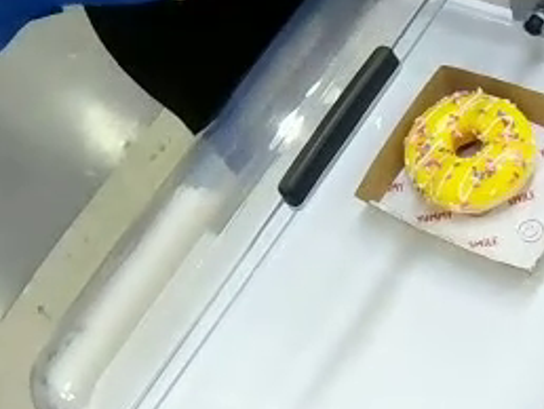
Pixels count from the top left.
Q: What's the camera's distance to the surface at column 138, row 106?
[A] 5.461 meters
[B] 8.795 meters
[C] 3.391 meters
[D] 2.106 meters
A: D
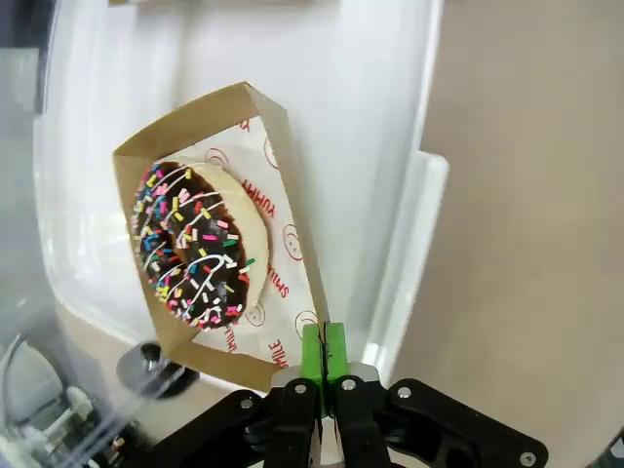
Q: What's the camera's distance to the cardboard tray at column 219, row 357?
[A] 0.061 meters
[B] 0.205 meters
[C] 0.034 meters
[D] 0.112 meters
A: B
